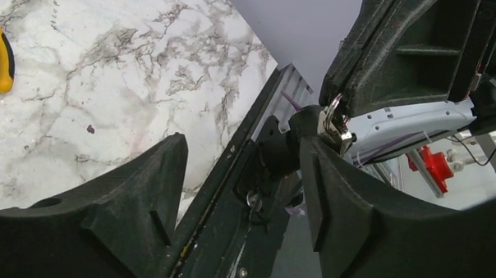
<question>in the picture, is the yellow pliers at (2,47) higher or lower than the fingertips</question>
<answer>higher</answer>
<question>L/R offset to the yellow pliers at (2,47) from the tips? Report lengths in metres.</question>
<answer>0.220 metres left</answer>
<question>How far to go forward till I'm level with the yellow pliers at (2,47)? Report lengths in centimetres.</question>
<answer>~13.8 centimetres</answer>
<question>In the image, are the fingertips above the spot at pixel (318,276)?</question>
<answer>yes</answer>
